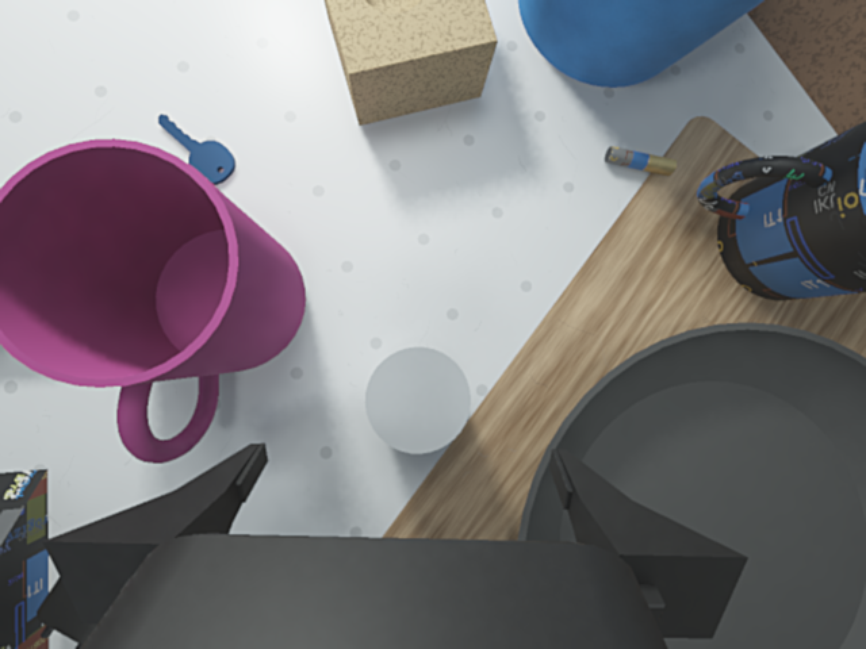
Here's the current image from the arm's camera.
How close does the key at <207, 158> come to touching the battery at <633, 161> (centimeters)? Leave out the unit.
23
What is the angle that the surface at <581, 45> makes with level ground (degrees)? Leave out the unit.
79
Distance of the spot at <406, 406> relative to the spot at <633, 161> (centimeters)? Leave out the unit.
21
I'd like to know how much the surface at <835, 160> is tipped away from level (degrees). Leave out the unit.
90
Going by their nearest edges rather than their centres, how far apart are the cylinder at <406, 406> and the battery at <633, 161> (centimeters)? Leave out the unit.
17
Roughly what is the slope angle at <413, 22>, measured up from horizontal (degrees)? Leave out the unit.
0
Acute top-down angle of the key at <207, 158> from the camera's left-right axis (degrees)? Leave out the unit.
42
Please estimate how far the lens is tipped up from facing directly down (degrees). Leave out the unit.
6
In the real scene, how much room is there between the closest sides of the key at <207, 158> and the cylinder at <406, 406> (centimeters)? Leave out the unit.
15
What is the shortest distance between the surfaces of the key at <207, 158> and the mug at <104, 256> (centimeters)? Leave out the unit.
3
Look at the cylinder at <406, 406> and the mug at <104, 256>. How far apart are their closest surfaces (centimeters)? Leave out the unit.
5
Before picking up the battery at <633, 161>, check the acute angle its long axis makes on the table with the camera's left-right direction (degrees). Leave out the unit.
10
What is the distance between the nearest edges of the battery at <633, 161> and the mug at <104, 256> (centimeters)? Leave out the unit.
21
